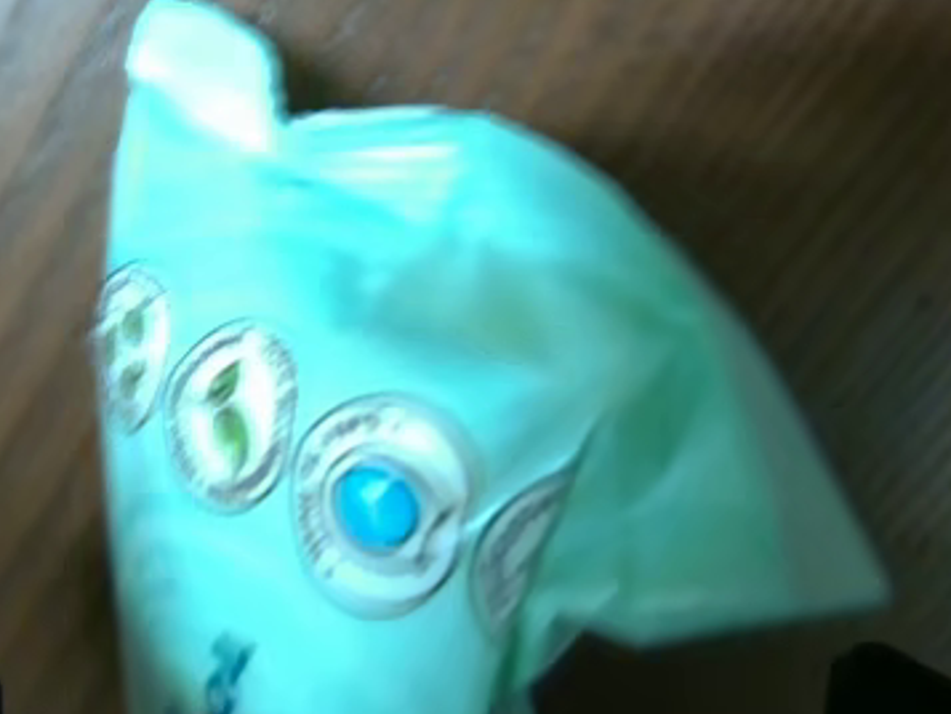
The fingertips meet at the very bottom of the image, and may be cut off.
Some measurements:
### Depth estimate for the pale green packet, please.
Approximately 5.7 cm

### In the left-right direction, how far is the pale green packet from the fingers?
Right 0.4 cm

